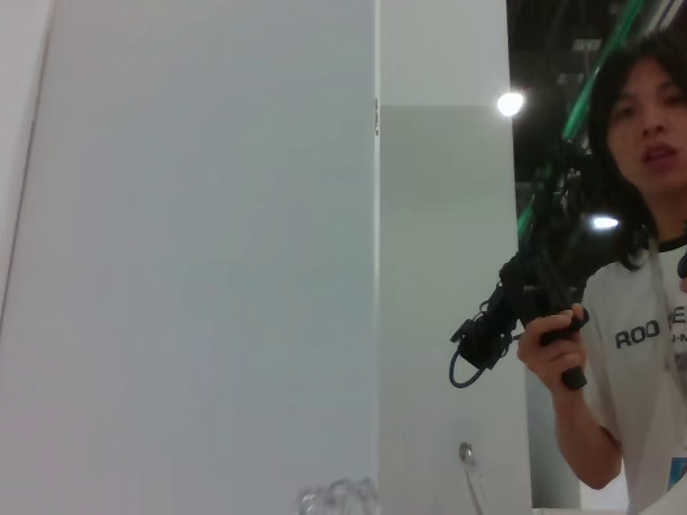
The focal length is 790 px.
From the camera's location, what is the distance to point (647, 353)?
1.114 meters

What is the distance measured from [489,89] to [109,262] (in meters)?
1.498

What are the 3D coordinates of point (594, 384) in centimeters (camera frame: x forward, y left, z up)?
(118.7, -37.5, -19.0)

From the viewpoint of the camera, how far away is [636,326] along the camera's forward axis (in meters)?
1.144

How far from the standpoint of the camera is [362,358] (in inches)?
32.10

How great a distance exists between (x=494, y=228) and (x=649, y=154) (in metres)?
0.837

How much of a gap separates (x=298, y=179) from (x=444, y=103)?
130.1 cm

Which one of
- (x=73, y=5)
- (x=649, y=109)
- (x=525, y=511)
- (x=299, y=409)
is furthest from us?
(x=525, y=511)

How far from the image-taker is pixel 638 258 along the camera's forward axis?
1.185 m

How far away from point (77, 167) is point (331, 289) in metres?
0.313

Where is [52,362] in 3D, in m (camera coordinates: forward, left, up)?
(0.815, 0.292, -0.106)

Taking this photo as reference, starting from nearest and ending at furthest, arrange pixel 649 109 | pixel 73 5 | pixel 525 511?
pixel 73 5, pixel 649 109, pixel 525 511

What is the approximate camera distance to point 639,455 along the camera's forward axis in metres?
1.077

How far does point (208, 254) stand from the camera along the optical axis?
2.802 ft

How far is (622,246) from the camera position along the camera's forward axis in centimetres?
121.1

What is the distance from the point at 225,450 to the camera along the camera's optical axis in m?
0.785

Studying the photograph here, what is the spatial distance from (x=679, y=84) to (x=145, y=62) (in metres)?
0.721

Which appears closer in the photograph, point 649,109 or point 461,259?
point 649,109

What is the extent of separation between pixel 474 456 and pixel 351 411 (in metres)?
1.052

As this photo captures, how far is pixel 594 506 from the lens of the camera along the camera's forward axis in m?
1.808

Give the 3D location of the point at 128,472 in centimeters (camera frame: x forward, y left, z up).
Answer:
(77.9, 20.7, -20.7)

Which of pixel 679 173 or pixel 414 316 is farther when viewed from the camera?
pixel 414 316
